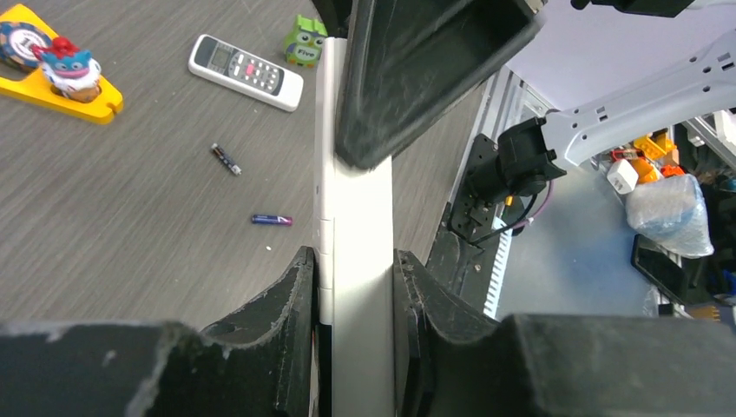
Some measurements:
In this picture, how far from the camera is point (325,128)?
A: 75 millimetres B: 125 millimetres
B
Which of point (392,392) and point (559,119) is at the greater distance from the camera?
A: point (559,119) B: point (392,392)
A
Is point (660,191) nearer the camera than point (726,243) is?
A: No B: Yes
B
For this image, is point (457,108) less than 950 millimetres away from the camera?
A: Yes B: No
A
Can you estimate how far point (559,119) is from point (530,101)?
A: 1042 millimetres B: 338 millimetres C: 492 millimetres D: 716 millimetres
B
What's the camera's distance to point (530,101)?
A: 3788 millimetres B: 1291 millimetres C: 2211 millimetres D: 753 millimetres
D
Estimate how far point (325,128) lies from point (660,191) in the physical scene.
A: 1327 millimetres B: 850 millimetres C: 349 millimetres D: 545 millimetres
B
